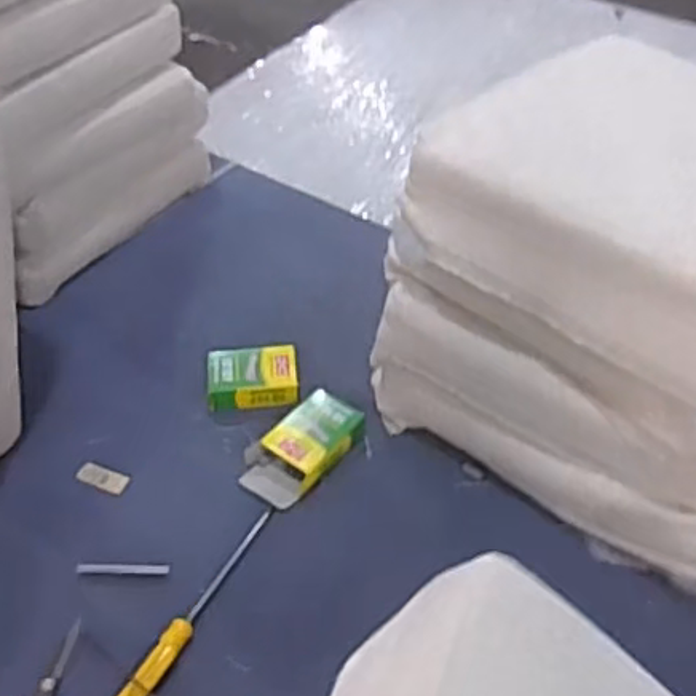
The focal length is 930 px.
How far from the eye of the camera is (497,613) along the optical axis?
0.649 meters

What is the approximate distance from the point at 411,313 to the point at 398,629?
492 millimetres

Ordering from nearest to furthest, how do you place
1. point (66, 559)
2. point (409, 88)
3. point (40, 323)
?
point (66, 559) < point (40, 323) < point (409, 88)

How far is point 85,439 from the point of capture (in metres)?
1.152

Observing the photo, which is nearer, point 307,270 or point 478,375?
point 478,375

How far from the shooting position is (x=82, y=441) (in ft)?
3.771

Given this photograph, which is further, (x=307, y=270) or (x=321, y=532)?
(x=307, y=270)

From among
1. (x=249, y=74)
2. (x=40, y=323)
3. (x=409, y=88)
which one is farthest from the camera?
(x=249, y=74)

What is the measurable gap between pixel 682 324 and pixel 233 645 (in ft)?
1.798

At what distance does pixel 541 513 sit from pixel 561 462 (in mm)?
82

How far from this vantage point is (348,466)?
1.127m

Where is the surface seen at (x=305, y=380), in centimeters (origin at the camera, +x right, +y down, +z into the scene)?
(-5.7, 4.4, 125.4)

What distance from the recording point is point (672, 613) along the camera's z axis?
1.000m

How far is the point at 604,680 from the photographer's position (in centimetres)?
67.0

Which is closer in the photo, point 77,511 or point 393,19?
point 77,511

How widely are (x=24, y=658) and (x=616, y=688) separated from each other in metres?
0.592

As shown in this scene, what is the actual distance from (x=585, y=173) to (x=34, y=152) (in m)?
0.728

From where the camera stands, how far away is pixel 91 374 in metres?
1.241

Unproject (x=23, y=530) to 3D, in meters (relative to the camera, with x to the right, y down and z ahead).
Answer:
(-0.373, 0.210, 1.051)

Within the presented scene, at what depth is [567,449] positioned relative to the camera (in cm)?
102.5

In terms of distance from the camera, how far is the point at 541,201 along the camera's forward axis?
3.118 ft

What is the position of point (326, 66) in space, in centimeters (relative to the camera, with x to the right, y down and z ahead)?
(-5.4, -70.5, 231.8)

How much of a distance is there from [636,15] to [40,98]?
184.0 centimetres
